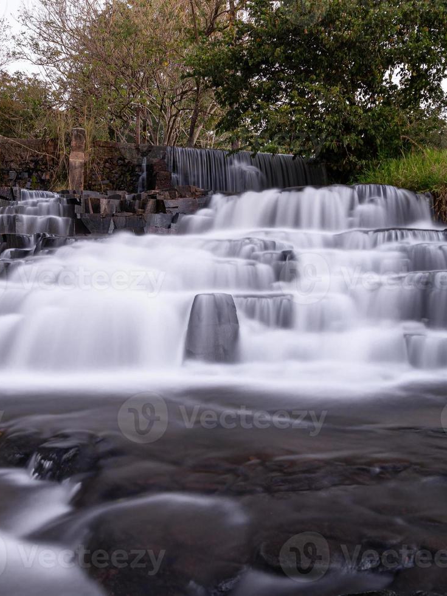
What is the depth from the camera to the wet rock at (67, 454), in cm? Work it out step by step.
Edge pixels: (27, 460), (96, 459)
Actual size across the view ≈ 31.3 cm
Size in the image = sqrt((96 - 27)^2 + (460 - 459)^2) = 69 px
Focal length ≈ 580 px
Depth = focal length * actual size / size in the image = 580 * 31.3 / 69 = 263.1 cm
